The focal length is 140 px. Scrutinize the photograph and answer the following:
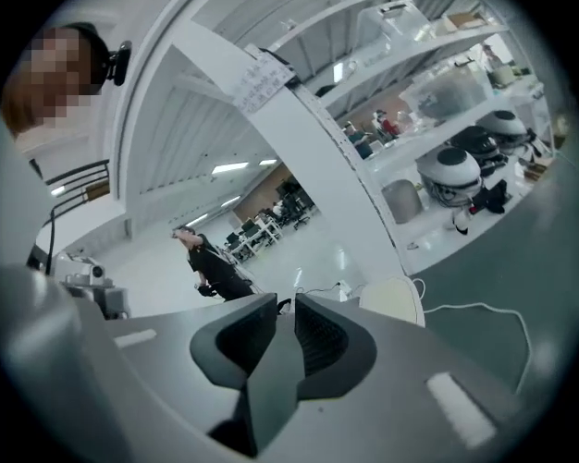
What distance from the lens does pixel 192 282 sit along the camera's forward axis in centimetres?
283.1

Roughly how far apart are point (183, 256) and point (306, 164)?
12.069 feet

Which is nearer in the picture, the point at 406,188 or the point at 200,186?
the point at 406,188

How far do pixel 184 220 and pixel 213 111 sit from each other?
315.5 centimetres

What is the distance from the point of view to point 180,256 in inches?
112.65

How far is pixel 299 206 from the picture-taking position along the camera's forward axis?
15.853 ft

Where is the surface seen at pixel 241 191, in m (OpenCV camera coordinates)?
(-1.718, -1.435, 4.771)

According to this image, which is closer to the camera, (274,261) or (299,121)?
(299,121)

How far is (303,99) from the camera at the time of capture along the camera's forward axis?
45.7 cm

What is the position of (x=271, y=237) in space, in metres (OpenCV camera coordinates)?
(-0.635, 0.196, 4.877)

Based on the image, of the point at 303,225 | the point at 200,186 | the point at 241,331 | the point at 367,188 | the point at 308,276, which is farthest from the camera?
the point at 303,225

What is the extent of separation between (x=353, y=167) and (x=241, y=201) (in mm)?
4855

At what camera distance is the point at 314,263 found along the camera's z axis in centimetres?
251.1

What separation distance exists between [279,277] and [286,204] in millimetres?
2707

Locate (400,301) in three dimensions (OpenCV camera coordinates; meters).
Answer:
(0.380, 0.243, 0.379)

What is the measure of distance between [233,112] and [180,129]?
2.999 ft

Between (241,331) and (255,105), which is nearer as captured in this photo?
(241,331)

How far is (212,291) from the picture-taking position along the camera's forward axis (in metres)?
1.412

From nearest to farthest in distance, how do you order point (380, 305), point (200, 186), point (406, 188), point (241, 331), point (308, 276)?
point (241, 331), point (380, 305), point (406, 188), point (308, 276), point (200, 186)

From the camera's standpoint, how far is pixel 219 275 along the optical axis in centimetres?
141.4

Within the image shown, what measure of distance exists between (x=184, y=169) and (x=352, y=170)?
301.1cm

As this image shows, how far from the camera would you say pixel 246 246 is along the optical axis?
16.293 ft

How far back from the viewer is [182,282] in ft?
8.701
